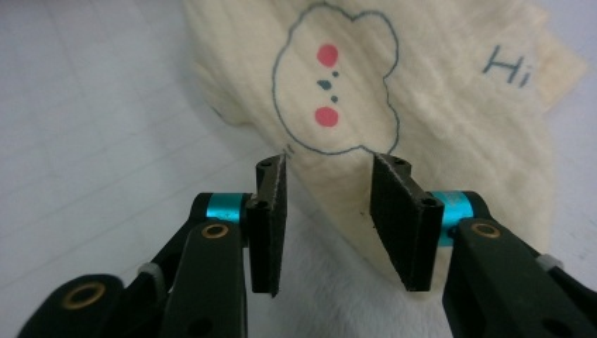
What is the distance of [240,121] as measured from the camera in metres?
0.145

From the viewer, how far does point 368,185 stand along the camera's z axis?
0.102 meters

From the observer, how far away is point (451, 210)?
0.073m

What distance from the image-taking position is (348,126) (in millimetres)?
108

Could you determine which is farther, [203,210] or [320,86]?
[320,86]

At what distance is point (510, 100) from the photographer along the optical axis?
0.344 ft

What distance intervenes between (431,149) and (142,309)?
9.2cm

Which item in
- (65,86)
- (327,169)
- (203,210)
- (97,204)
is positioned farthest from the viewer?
(65,86)

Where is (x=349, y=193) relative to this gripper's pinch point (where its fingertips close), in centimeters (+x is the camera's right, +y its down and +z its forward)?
(0.9, 0.2, -0.9)

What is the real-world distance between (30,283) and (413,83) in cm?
15.7

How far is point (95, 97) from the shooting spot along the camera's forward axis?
6.08 inches

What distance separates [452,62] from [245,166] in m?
0.090

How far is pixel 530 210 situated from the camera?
9.8 centimetres

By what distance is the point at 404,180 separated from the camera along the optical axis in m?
0.079

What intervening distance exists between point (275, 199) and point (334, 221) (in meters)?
0.050

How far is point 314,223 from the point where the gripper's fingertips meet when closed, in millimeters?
18

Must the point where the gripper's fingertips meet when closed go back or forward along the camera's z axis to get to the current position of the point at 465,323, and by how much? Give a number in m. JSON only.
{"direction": "back", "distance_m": 0.049}

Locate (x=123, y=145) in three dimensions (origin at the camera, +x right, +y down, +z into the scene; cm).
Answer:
(-8.1, -1.1, 14.0)

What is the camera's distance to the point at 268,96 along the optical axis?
0.113m

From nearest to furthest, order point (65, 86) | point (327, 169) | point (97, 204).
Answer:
point (327, 169)
point (97, 204)
point (65, 86)

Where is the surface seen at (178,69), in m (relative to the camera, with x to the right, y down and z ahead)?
(-0.064, -0.053, 0.163)

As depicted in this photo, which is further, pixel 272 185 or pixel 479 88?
pixel 479 88

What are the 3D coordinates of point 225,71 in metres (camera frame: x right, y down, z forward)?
(-0.027, -0.037, 0.116)

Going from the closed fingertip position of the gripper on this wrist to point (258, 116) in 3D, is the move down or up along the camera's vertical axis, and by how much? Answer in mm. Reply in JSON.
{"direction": "up", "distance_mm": 26}

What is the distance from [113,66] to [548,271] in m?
0.198

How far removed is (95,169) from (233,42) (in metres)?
0.083
